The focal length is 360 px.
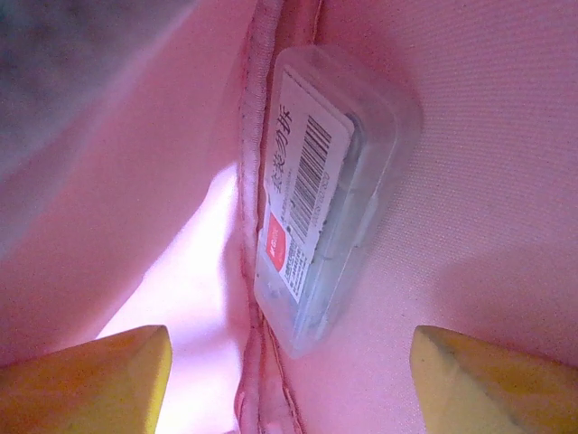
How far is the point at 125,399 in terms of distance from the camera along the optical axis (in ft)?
0.229

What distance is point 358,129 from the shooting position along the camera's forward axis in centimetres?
8.2

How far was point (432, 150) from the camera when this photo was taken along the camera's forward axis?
8.8 cm

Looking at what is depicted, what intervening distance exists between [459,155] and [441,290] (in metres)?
0.037

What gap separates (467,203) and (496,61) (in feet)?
0.101

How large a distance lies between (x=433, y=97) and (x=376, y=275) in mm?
58

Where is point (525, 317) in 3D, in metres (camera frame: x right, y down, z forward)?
(0.053, 0.023, 0.078)

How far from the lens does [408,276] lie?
0.105 m

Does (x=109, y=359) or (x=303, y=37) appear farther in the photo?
(x=303, y=37)

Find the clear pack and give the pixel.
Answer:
(330, 190)

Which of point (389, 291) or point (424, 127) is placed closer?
point (424, 127)

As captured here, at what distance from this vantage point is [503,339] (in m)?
0.084

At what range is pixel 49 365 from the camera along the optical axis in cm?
7.0

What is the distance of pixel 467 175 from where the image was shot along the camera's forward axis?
82 mm

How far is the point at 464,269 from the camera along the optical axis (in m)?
0.088

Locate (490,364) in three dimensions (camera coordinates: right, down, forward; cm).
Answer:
(4.1, 3.0, 7.0)

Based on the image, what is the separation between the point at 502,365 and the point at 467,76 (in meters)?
0.060

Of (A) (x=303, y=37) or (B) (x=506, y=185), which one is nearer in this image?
(B) (x=506, y=185)
